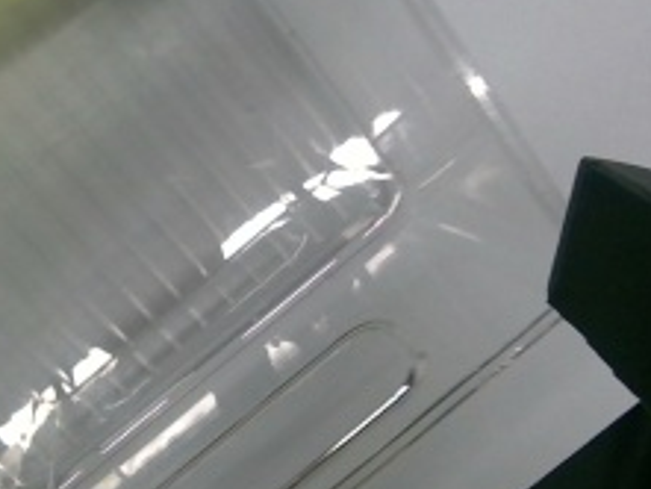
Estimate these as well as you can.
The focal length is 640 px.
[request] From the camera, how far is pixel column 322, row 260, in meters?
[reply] approximately 0.195 m
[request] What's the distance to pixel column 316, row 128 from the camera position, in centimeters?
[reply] approximately 18.4 cm
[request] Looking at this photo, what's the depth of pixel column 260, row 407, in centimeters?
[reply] approximately 20.2 cm
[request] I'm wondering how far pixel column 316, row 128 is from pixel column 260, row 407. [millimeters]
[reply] approximately 88 mm
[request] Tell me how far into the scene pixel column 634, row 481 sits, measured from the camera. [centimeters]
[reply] approximately 26.5 cm
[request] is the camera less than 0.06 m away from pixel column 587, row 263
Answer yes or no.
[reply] no
